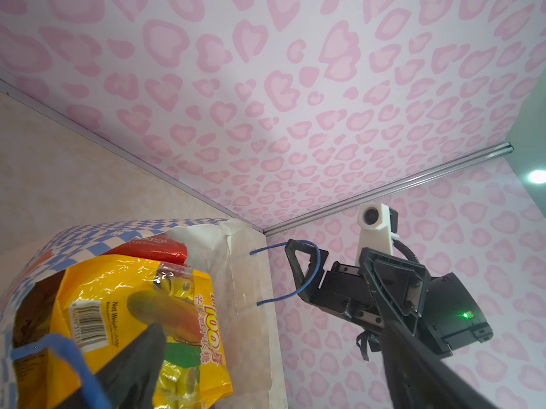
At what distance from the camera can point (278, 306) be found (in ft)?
3.266

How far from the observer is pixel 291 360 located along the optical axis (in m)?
0.907

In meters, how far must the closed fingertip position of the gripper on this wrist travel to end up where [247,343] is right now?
0.258

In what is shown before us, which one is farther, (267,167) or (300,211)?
(300,211)

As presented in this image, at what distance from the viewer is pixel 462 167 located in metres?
0.823

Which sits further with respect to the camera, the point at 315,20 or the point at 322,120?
the point at 322,120

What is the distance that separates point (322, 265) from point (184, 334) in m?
0.181

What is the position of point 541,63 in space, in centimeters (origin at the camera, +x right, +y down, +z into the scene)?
(64.0, -31.5, 54.8)

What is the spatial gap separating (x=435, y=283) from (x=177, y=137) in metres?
0.558

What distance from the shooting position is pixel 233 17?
36.6 centimetres

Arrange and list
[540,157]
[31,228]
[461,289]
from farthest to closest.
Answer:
1. [540,157]
2. [31,228]
3. [461,289]

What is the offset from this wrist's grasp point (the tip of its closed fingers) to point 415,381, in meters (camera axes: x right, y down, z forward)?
(0.047, 0.002, -0.021)

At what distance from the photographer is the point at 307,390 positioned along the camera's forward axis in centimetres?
85.0

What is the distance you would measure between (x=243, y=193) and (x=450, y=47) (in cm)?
63.6

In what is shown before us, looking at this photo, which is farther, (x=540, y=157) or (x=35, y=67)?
(x=540, y=157)

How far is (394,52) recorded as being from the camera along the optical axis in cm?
46.5

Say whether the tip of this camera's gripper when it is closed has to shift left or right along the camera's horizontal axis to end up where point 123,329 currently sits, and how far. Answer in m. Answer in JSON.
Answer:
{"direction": "left", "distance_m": 0.124}

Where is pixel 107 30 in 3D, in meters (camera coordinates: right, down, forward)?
(-0.253, -0.249, 0.349)

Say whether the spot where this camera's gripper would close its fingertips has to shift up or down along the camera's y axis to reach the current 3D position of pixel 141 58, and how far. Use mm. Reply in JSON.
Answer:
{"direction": "up", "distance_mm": 285}

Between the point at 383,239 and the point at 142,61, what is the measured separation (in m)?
0.467

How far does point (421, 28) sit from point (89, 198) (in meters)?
0.691

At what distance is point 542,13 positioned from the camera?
449mm

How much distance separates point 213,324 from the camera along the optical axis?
0.273m

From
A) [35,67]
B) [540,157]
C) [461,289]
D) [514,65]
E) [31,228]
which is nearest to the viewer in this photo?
[461,289]

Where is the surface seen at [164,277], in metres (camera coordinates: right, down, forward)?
(-0.118, 0.074, 0.249)

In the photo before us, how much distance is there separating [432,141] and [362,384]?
794mm

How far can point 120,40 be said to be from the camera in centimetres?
36.2
